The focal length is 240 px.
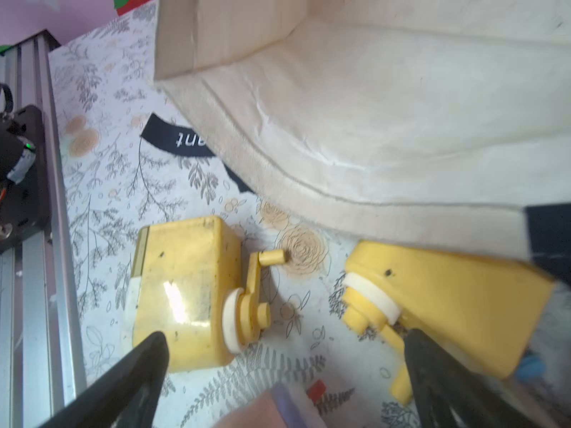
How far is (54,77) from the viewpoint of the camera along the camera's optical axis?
1.180 feet

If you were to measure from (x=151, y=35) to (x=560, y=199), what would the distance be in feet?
1.610

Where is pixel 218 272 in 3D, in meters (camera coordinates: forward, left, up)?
(0.146, 0.041, -0.033)

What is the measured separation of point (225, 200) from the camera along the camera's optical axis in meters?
0.221

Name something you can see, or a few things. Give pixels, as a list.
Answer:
- blurry pink sharpener (264, 407)

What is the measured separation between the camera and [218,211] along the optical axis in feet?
0.712

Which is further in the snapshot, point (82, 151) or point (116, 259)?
point (82, 151)

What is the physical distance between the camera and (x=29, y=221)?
0.235m

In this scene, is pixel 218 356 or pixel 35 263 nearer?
pixel 218 356

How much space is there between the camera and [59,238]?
0.768 feet

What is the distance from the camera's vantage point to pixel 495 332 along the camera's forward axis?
112mm

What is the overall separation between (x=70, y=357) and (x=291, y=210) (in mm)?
200

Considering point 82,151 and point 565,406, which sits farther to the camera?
point 82,151

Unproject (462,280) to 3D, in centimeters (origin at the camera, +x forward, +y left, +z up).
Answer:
(12.1, -8.9, -3.1)

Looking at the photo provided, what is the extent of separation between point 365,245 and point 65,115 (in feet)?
1.339

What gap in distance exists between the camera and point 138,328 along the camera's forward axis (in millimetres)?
140

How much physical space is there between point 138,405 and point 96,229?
0.674 ft

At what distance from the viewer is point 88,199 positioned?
248 mm
